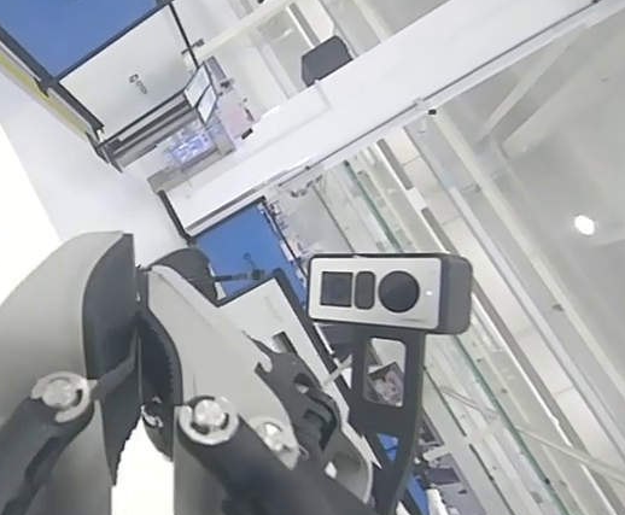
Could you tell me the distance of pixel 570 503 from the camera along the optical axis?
535.6cm

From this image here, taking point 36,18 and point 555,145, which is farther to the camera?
point 555,145

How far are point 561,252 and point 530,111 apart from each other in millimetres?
1102

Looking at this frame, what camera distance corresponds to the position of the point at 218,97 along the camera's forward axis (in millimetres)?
3949

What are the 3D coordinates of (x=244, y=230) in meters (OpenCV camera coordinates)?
(-0.478, -0.189, 4.026)

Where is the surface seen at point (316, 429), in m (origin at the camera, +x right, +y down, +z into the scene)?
(0.001, 0.054, 0.181)

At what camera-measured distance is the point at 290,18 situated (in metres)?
4.750

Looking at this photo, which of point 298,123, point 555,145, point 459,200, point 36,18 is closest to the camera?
point 36,18

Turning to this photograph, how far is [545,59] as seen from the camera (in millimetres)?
4014

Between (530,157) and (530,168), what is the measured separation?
0.085 meters

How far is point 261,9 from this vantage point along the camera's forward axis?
4.431 metres

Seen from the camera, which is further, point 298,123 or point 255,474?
point 298,123

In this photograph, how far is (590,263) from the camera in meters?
4.692

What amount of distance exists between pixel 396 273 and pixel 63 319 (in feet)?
0.588

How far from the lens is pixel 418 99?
3304 mm

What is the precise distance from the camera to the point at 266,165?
3.572m

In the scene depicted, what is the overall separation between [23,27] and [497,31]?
2383 millimetres

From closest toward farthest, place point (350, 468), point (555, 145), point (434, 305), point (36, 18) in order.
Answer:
point (350, 468) < point (434, 305) < point (36, 18) < point (555, 145)

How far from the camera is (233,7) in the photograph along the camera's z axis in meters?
4.586

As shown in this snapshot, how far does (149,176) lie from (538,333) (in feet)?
11.116

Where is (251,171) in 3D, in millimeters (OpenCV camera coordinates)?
(-381, -546, 3596)

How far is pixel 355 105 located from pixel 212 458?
3441mm

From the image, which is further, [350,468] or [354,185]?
[354,185]
